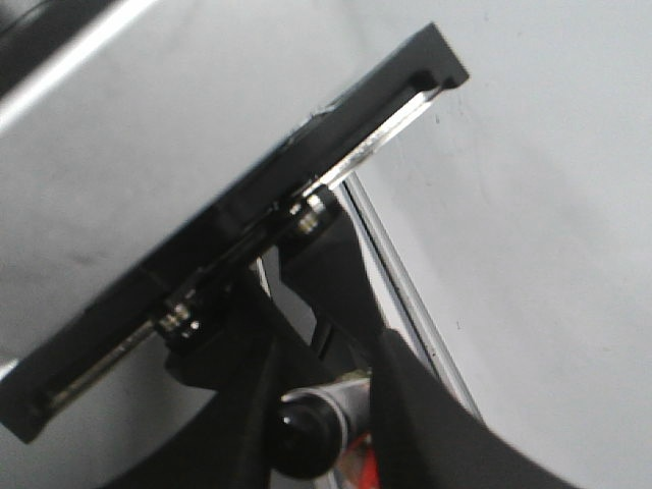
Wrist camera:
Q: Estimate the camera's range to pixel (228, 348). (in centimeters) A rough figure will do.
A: 14
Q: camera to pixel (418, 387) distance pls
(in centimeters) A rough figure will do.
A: 9
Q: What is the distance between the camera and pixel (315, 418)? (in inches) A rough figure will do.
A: 4
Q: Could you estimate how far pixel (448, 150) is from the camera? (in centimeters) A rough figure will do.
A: 35
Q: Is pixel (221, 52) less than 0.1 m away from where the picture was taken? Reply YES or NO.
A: YES
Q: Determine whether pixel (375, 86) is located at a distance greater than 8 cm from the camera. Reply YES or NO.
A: YES
